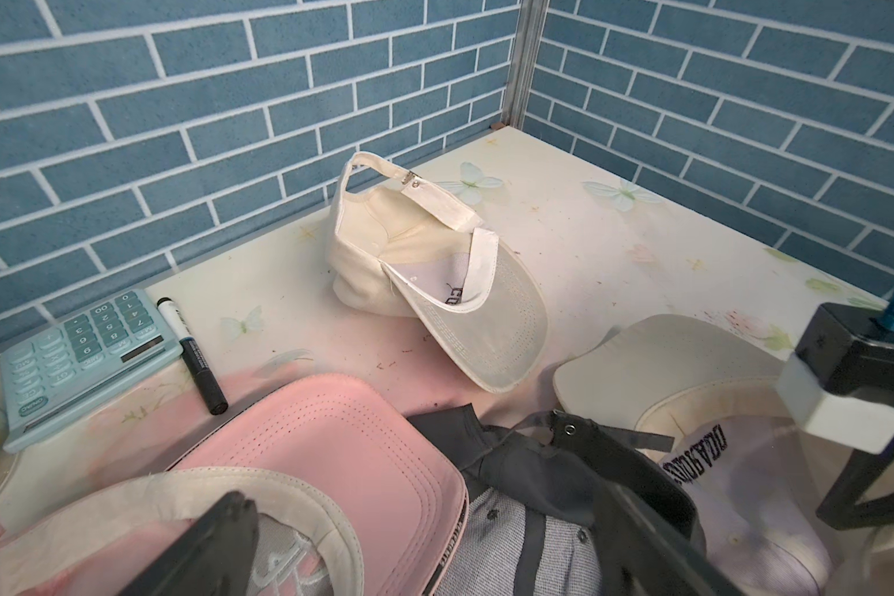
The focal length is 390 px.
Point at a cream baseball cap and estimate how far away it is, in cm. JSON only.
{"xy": [419, 258], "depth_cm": 45.8}
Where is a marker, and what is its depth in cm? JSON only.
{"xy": [207, 385], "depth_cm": 33.1}
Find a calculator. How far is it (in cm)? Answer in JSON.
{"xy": [69, 369], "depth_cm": 32.2}
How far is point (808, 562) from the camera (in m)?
0.262
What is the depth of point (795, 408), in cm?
16.7
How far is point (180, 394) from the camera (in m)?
0.331
